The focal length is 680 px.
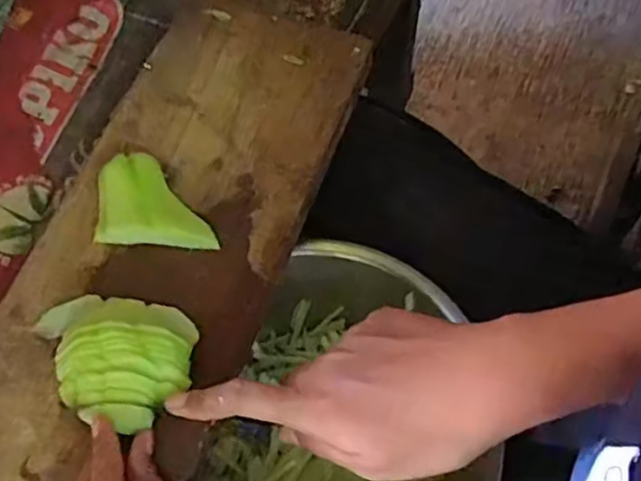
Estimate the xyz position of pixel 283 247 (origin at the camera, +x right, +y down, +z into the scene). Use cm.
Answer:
(-2.3, 0.4, 43.4)

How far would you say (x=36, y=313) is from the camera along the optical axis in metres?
0.413

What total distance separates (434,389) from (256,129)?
226mm

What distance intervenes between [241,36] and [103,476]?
31.6 centimetres

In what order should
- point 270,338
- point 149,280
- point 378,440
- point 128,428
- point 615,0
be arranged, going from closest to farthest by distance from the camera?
point 378,440 → point 128,428 → point 149,280 → point 270,338 → point 615,0

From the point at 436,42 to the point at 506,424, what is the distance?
3.695 ft

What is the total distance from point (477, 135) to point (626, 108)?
11.27 inches

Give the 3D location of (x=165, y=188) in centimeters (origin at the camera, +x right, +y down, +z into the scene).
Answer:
(-9.9, -3.3, 43.6)

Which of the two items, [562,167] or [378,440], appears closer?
[378,440]

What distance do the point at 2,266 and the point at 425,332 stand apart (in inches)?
11.77

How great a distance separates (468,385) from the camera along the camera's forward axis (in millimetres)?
314

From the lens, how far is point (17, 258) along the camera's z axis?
46.7cm

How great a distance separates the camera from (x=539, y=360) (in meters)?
0.311

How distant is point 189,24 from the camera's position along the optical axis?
50.3 centimetres

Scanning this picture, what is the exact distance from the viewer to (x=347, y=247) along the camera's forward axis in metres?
0.493

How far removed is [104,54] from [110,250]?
0.188 meters

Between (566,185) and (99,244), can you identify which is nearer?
(99,244)

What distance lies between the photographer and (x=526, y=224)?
20.27 inches

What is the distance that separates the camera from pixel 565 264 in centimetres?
50.7

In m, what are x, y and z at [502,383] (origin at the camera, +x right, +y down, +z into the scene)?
(0.083, 0.065, 0.311)

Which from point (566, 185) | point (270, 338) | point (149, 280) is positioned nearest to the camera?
point (149, 280)

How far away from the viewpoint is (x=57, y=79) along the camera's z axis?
20.58 inches

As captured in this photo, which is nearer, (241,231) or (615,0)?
(241,231)
